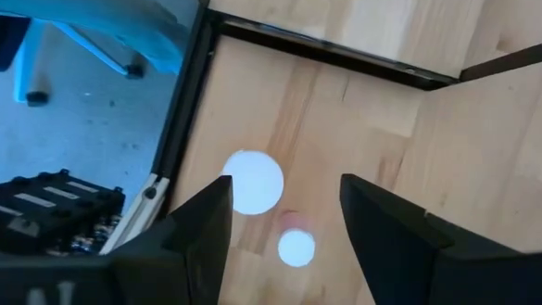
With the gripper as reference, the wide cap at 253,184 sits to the left.
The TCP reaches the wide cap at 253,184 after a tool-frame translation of 1.6 centimeters left, 5.2 centimeters down and 9.2 centimeters forward.
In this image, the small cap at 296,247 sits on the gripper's right.
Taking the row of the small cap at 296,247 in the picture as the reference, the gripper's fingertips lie above it.
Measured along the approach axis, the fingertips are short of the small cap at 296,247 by 7.9 centimeters.
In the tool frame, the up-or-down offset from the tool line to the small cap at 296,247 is 9.6 centimeters down.
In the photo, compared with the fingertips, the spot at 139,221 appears lower.
